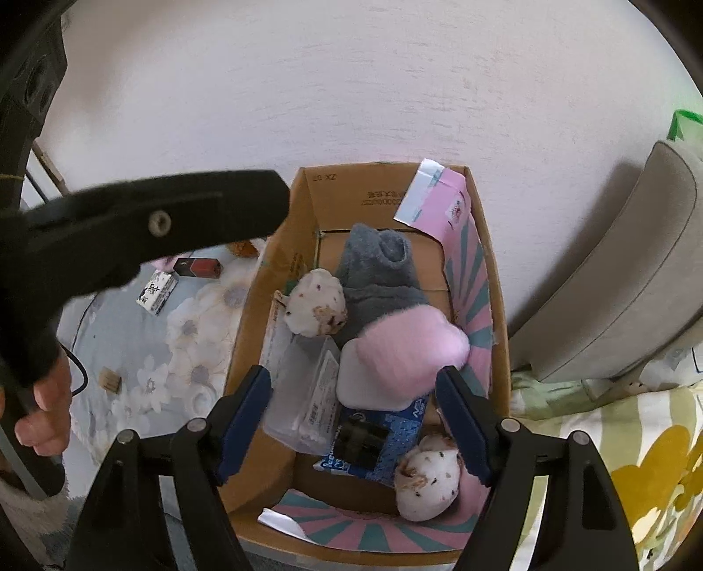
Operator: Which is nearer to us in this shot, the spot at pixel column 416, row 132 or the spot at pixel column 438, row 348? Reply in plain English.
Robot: In the depth comparison of the spot at pixel column 416, row 132 and the spot at pixel column 438, row 348, the closer one is the spot at pixel column 438, row 348.
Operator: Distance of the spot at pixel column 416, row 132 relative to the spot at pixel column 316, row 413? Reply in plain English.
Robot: The distance of the spot at pixel column 316, row 413 from the spot at pixel column 416, row 132 is about 25cm.
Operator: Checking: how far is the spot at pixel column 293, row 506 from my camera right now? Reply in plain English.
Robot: The image puts the spot at pixel column 293, row 506 at a depth of 15cm.
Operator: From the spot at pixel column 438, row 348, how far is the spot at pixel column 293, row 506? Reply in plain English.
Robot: Straight-line distance, the spot at pixel column 438, row 348 to the spot at pixel column 293, row 506: 16cm.
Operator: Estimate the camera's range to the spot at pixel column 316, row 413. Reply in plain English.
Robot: The distance from the camera to the spot at pixel column 316, row 413 comes out to 17cm.
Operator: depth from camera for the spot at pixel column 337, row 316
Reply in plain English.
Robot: The distance from the camera to the spot at pixel column 337, row 316 is 20cm.
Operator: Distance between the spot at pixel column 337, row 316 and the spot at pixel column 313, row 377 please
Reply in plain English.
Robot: As the crow flies, the spot at pixel column 337, row 316 to the spot at pixel column 313, row 377 is 5cm.
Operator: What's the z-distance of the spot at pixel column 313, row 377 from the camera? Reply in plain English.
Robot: From the lens, the spot at pixel column 313, row 377 is about 19cm away.
